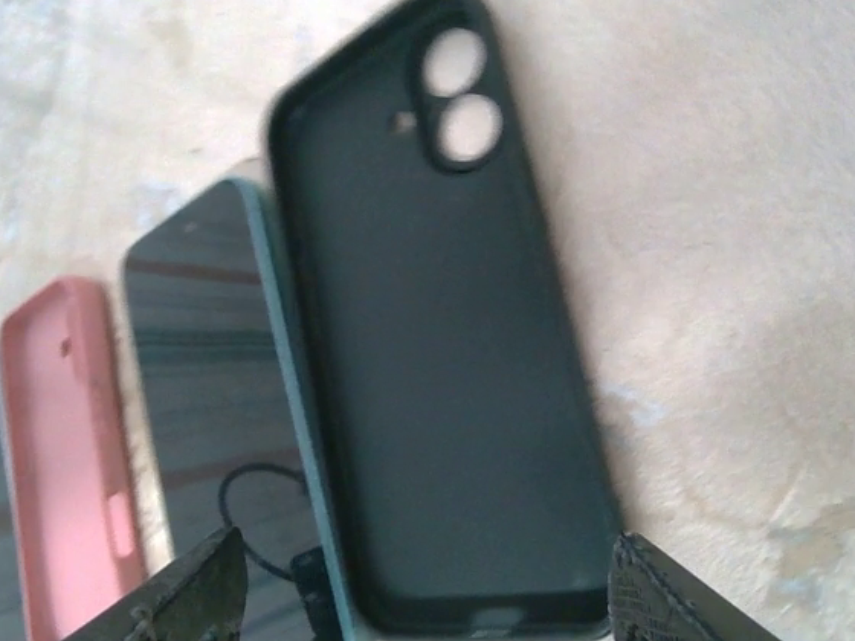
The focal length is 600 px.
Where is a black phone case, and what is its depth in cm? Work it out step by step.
Pixel: (466, 483)
Edge pixels: (359, 35), (504, 638)
Apparent size = sqrt((504 - 359)**2 + (638 - 35)**2) = 620 px
Actual size ~ 15.3 cm
Distance = focal length * actual size / apparent size = 600 * 15.3 / 620 = 14.8 cm
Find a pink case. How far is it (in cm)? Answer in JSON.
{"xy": [69, 461], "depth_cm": 24.1}
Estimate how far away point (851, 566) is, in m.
0.10
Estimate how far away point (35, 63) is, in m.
0.27
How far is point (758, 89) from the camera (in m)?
0.11
